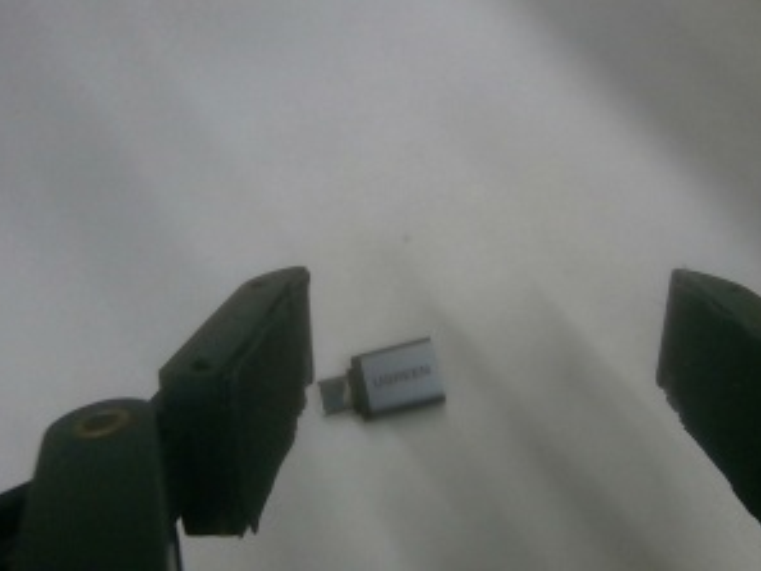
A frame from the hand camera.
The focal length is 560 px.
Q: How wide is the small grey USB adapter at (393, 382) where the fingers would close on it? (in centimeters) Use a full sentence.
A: The real-world width of the small grey USB adapter at (393, 382) is close to 1.3 cm.
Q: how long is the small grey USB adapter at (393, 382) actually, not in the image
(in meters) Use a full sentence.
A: The real-world length of the small grey USB adapter at (393, 382) comes to approximately 0.026 m.
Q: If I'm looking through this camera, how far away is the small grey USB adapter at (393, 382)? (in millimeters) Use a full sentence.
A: Looking through the camera, the small grey USB adapter at (393, 382) is about 119 mm away.
